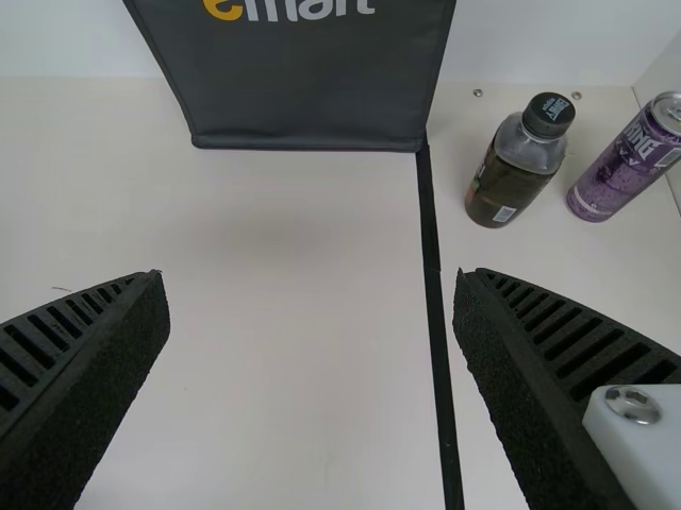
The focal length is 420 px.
Camera-to-pixel (68, 158) range? Write numbers in words. Answer: five hundred thirty-two millimetres
Depth comparison between pixel (210, 202) and pixel (236, 55): which is farther? Answer: pixel (210, 202)
Would you say the purple can at (629, 158) lies more than 800 millimetres from where the camera is? Answer: nope
Can you estimate how far the purple can at (629, 158) is from the bottle at (516, 166)? Write numbers in words. Answer: one hundred twenty-one millimetres
Estimate depth: pixel (642, 321). Write numbers in words. Answer: four hundred fifty-three millimetres
